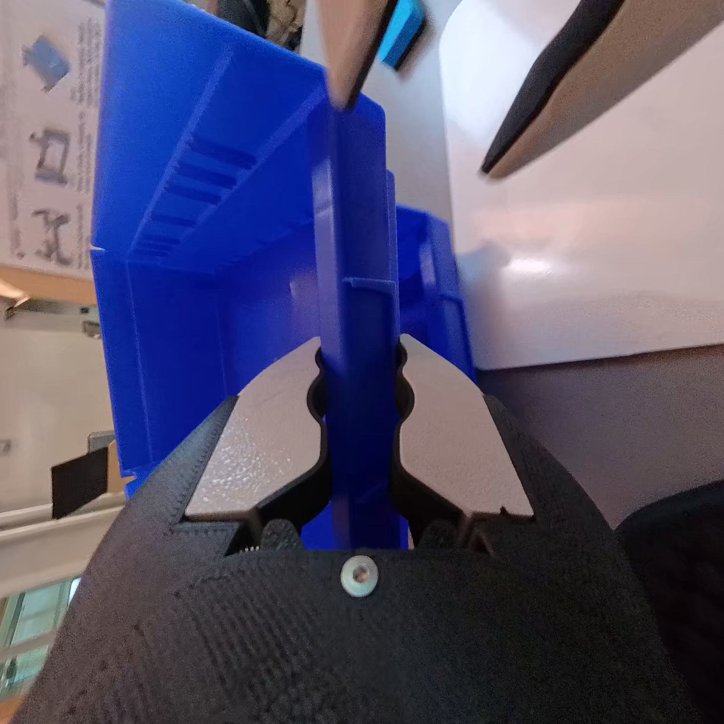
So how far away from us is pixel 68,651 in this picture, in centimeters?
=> 4.5cm
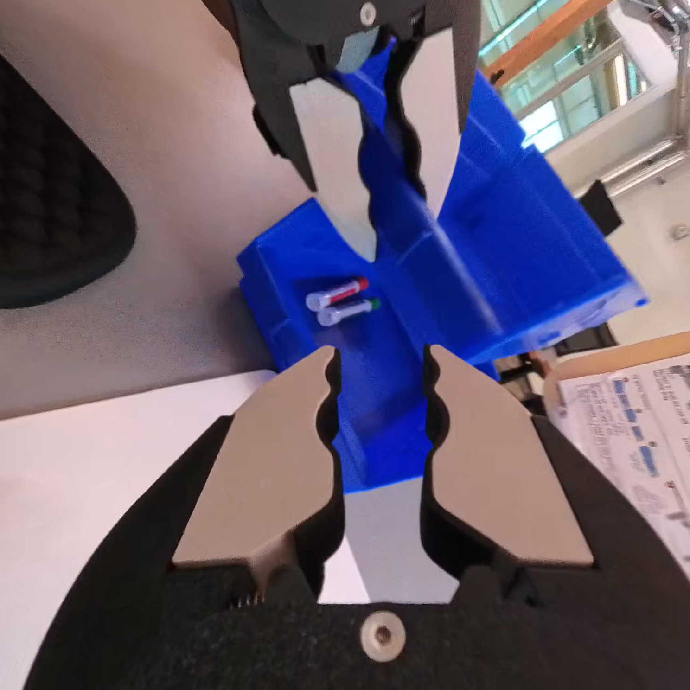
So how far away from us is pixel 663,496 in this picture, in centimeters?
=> 37.5cm
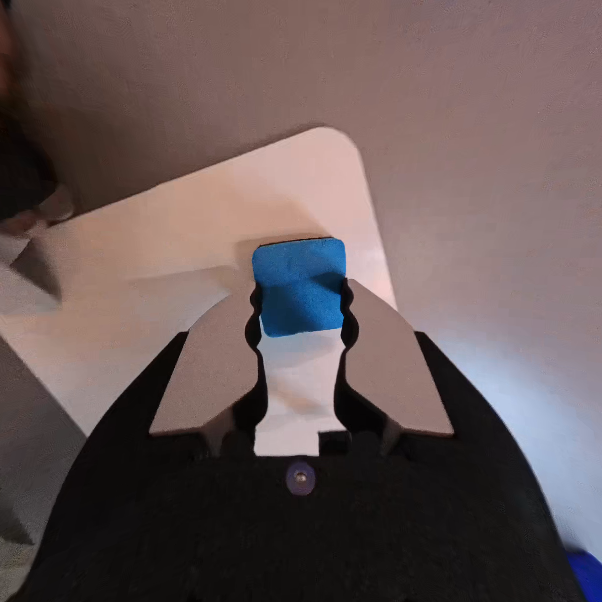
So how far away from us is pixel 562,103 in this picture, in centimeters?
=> 14.1cm
